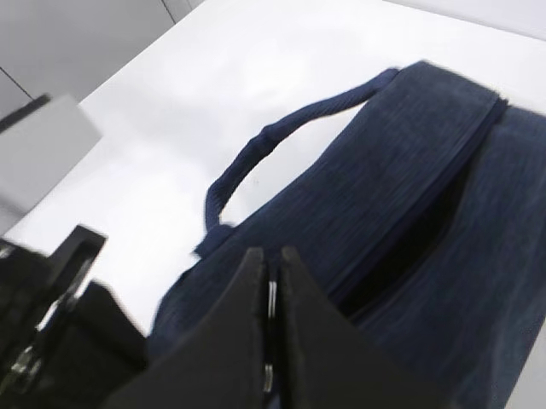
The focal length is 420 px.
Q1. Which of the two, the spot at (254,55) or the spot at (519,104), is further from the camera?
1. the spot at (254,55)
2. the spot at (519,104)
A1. 1.

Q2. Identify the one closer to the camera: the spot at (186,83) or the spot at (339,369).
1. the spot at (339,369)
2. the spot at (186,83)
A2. 1.

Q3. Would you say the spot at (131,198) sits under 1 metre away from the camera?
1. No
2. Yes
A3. 2.

